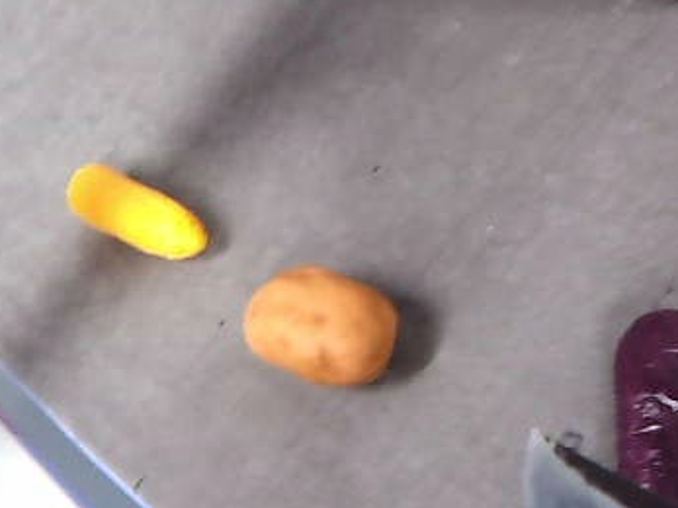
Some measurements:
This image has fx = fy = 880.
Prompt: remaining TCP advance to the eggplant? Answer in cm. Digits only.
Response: 22.1

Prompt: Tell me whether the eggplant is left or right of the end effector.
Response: right

